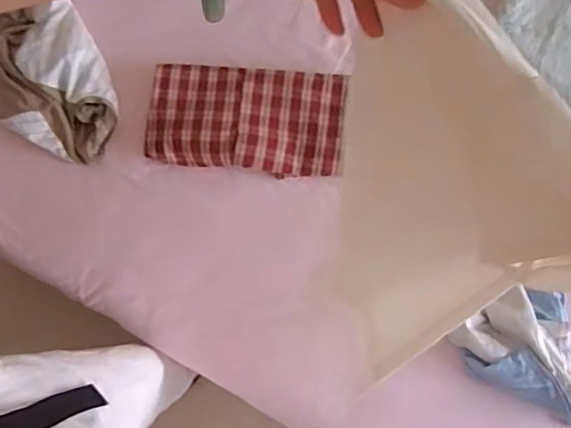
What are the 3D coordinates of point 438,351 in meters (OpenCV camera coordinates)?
(0.232, 0.207, 0.818)

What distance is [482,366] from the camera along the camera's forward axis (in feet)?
2.580

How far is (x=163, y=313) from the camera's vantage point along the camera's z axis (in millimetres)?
860

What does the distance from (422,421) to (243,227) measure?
1.313 feet

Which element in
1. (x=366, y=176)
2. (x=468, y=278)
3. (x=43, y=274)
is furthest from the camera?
(x=43, y=274)

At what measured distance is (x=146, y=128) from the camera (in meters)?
0.918

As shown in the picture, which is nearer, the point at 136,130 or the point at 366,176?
the point at 366,176

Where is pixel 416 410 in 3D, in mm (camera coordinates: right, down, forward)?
(192, 287, 791)

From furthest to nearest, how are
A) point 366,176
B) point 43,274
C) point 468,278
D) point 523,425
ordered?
point 43,274
point 523,425
point 366,176
point 468,278

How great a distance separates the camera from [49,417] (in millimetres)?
520

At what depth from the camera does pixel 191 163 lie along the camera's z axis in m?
0.903

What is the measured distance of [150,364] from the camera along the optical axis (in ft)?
2.715

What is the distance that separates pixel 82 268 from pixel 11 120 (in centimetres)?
27.8

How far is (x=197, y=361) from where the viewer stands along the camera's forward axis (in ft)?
2.832

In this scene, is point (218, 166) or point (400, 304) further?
point (218, 166)

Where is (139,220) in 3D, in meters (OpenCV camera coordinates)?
(-0.238, 0.011, 0.883)

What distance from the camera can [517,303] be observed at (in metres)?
0.809

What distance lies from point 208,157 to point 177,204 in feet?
0.307

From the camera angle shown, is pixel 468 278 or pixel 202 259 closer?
pixel 468 278

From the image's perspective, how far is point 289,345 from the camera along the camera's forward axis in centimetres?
84.2

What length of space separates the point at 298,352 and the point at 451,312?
37.1 centimetres

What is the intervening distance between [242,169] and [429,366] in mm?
423

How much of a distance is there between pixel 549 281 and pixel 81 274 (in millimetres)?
698
